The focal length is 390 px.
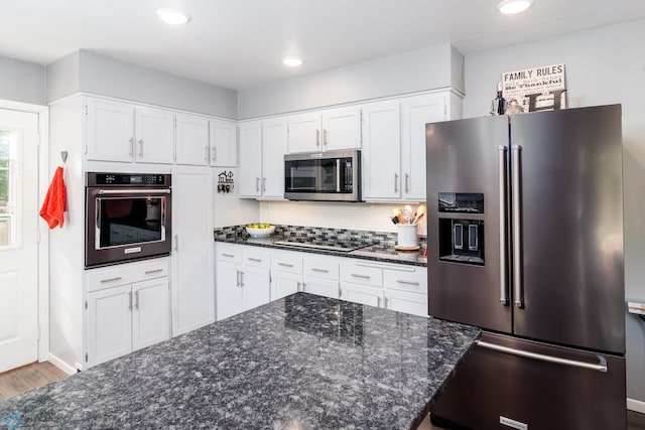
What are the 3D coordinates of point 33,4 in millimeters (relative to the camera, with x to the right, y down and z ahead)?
(-1654, -1207, 2230)

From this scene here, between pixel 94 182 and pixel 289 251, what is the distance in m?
1.63

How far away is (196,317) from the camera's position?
12.5 ft

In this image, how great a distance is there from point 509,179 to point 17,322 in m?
3.92

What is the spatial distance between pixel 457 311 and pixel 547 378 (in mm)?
549

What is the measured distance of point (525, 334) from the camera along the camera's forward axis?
2.11 metres

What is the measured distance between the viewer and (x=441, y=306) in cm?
238

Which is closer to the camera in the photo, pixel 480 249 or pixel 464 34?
pixel 480 249

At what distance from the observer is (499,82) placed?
116 inches

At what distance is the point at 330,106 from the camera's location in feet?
11.4

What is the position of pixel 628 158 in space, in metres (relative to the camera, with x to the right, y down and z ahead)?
(1.99, -0.37, 2.53)

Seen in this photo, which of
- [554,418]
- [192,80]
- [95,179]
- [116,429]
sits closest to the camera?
[116,429]

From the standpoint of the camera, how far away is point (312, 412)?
0.90 metres

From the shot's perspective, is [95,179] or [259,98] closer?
[95,179]

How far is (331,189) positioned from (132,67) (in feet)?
6.40

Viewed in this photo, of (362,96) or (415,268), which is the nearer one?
(415,268)

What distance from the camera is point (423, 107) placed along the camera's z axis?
2984 mm

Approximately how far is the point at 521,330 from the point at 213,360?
1.70m

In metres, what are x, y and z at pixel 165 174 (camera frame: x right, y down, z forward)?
(-1.40, -0.36, 3.47)

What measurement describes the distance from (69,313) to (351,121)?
280 cm

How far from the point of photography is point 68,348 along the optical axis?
10.4ft

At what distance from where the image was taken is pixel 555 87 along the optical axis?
2.74 m

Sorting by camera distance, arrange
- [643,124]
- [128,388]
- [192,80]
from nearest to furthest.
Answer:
[128,388]
[643,124]
[192,80]
